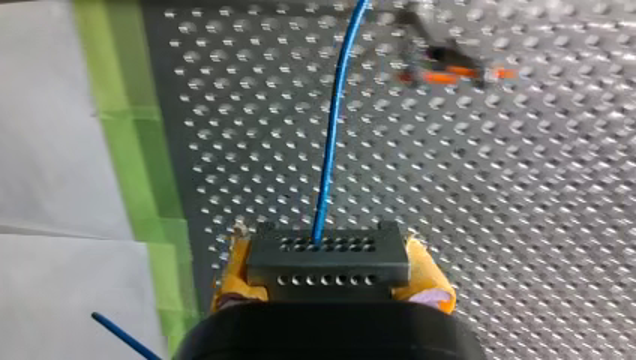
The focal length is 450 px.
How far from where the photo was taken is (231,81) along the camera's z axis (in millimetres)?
339

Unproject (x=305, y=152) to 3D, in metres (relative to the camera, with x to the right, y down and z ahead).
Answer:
(-0.012, -0.033, 0.364)

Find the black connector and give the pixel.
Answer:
[327,254]

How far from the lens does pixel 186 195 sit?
38.8cm

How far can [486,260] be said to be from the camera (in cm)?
39.5

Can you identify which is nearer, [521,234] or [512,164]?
[512,164]

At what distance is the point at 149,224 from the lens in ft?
1.330

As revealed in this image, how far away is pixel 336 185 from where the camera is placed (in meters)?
0.372

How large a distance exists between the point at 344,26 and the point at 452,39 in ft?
0.246

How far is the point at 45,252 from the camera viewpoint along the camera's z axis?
436 millimetres

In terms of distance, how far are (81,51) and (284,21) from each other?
155mm

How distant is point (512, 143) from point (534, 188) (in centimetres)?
4.5

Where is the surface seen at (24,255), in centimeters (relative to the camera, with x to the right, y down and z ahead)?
(-28.7, 6.1, 44.1)

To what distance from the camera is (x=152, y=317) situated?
46.1 centimetres

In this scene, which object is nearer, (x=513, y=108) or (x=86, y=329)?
(x=513, y=108)

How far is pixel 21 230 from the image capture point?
1.394ft

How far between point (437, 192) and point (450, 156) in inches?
1.29

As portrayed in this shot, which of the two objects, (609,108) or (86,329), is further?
(86,329)
